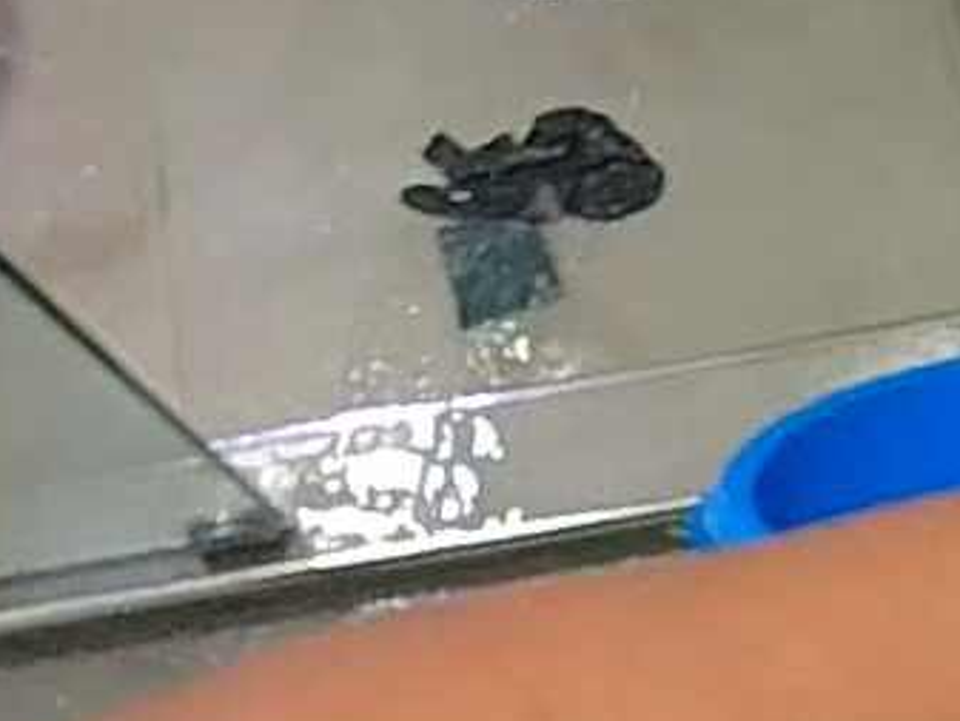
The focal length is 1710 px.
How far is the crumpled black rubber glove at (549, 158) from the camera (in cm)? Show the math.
Edges: (402, 190), (664, 184)
Real size ≈ 18.8 cm
Size in the image = √((664 − 402)² + (190 − 184)²) = 262 px
Distance from the camera = focal length × real size ÷ size in the image = 1710 × 18.8 ÷ 262 = 122.7 cm
